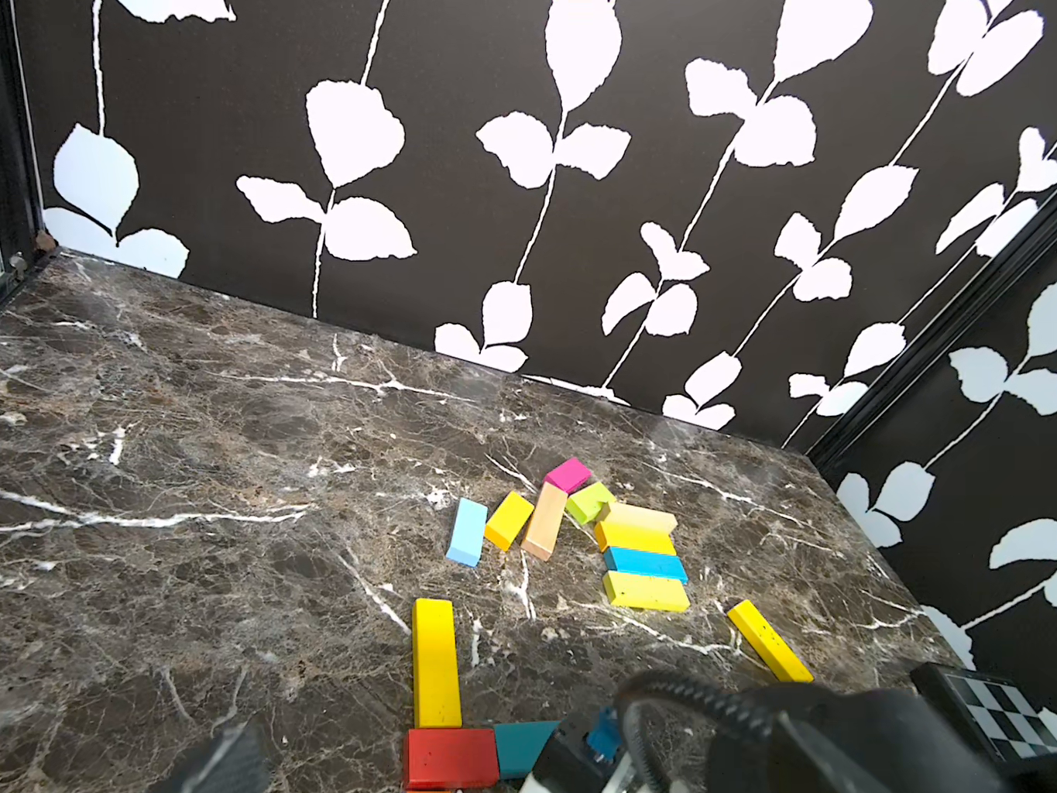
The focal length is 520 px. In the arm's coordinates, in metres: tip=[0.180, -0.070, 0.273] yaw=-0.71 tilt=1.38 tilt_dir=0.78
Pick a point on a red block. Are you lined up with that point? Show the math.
Red block: at (450, 759)
Going straight down, the gripper lands: below the picture
Offset right in the picture ≈ 0.064 m
Offset up in the picture ≈ 0.102 m
Picture right, in the arm's axes = (cos(yaw), sin(yaw)) = (cos(-0.71), sin(-0.71)) = (0.758, -0.652)
Picture up, in the arm's axes = (-sin(yaw), cos(yaw)) = (0.652, 0.758)
Move = offset right × picture right + offset up × picture up = 0.064 × (0.758, -0.652) + 0.102 × (0.652, 0.758) = (0.115, 0.036) m
Goal = tip + move = (0.180, -0.070) + (0.115, 0.036) = (0.295, -0.034) m
Length of the move = √(0.115² + 0.036²) = 0.121 m
Lined up (within 0.02 m)? 0.121 ≥ 0.02, so no
